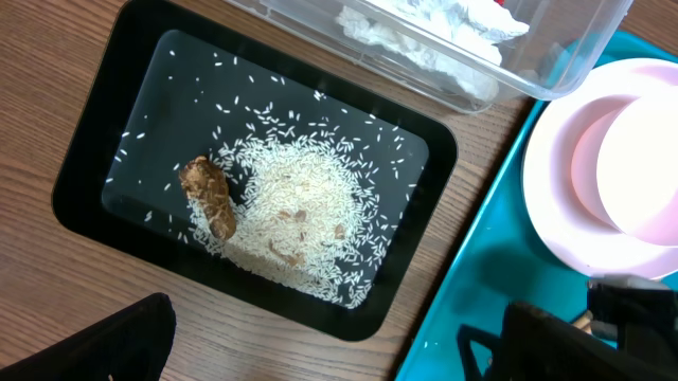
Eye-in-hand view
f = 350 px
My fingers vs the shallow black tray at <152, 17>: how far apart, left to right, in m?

Left by 0.144 meters

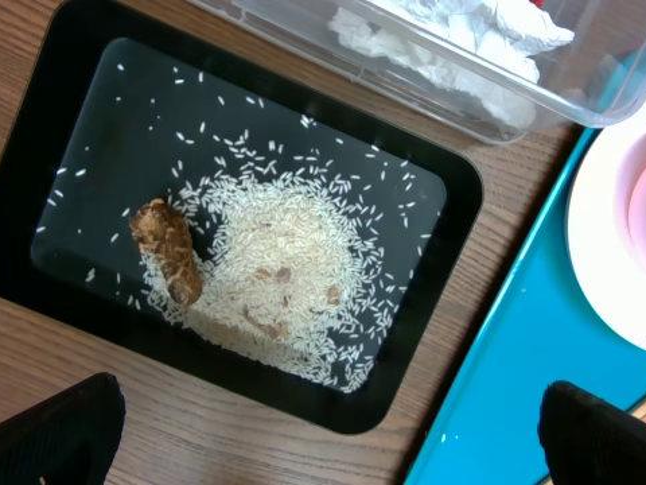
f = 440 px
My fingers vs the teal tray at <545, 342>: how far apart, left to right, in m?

Right by 0.151 meters

